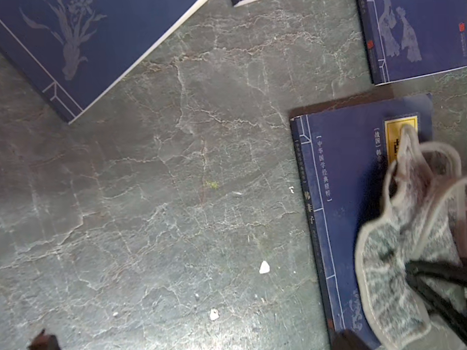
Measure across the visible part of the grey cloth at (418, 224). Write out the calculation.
Physical size ≈ 16.0 cm
Edge pixels: (374, 331), (451, 147)
Size in pixels = √((451 - 374)² + (331 - 147)²) = 199 px
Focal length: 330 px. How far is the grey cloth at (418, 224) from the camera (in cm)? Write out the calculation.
Depth = focal length · physical size / size in pixels = 330 · 16.0 / 199 = 26.5 cm
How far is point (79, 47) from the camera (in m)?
0.186
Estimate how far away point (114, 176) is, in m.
0.201
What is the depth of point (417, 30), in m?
0.308
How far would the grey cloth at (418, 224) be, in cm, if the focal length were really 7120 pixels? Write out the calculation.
Depth = focal length · physical size / size in pixels = 7120 · 16.0 / 199 = 572.5 cm
